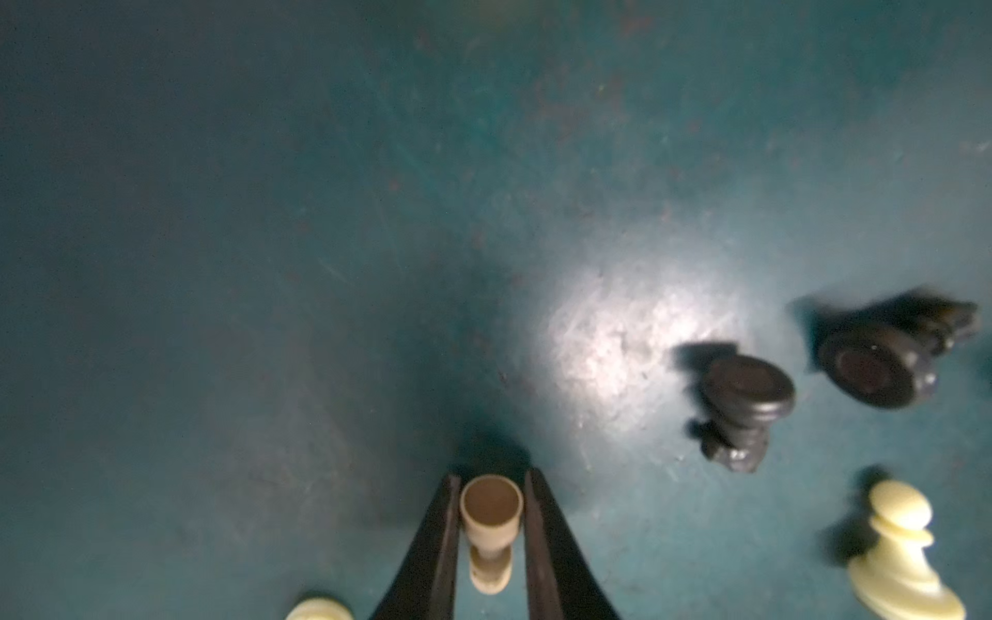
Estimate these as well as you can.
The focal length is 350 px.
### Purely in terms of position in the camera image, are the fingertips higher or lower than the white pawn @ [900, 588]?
In the camera image, the fingertips appear higher than the white pawn @ [900, 588].

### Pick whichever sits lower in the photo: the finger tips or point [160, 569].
In the photo, point [160, 569] appears lower than the finger tips.

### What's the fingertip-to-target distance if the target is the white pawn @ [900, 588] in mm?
Distance is 111 mm.

